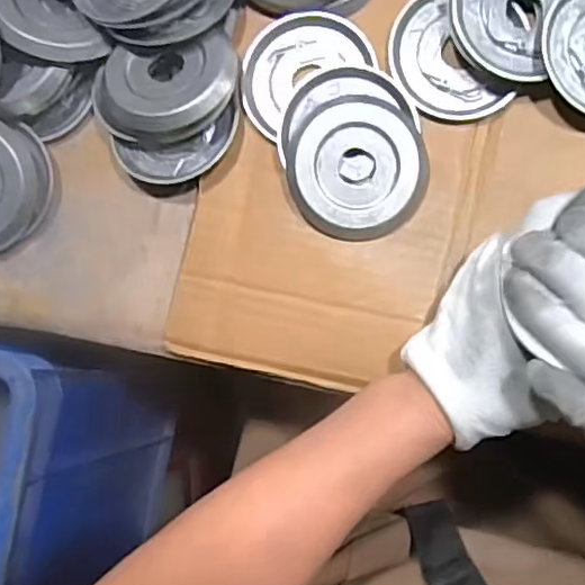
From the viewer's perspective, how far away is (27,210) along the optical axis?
0.444 metres

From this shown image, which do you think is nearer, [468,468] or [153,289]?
[153,289]

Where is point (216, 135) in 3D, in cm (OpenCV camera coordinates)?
(-4.7, -10.0, 42.2)

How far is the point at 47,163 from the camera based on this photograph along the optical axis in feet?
1.489

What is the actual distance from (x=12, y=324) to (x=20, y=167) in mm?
105

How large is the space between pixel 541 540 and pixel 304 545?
24.0cm

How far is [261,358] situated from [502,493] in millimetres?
224

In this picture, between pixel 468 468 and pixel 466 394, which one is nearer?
pixel 466 394

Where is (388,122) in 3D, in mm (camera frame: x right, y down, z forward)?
(60, -104, 391)

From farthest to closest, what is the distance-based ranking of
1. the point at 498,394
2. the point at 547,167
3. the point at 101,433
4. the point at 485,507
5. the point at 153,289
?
the point at 101,433 > the point at 485,507 > the point at 153,289 > the point at 547,167 > the point at 498,394

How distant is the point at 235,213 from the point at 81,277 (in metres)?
0.114

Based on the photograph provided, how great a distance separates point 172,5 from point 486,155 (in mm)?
218

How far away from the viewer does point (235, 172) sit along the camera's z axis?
42.3cm

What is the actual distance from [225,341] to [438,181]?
167mm

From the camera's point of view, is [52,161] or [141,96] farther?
[52,161]

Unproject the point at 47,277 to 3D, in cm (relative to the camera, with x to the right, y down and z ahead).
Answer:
(-16.2, -1.0, 45.1)

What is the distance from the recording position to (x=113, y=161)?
1.461 feet

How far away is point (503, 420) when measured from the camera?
0.329m

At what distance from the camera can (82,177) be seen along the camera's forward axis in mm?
453

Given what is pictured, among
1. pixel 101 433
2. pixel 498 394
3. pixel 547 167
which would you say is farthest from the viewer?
pixel 101 433

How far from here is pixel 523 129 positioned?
389 millimetres

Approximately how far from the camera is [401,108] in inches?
15.47

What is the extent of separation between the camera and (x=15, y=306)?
456 millimetres
